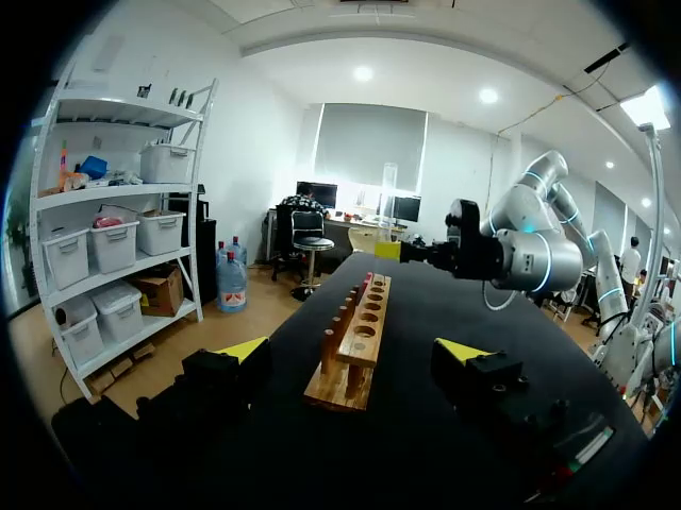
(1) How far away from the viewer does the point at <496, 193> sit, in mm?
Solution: 2539
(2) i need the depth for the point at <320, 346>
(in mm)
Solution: 311
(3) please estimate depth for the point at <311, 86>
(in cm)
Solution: 221.7
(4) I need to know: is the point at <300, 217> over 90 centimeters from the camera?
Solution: yes
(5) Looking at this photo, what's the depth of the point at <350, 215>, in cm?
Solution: 258.9
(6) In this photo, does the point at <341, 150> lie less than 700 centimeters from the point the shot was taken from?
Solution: yes
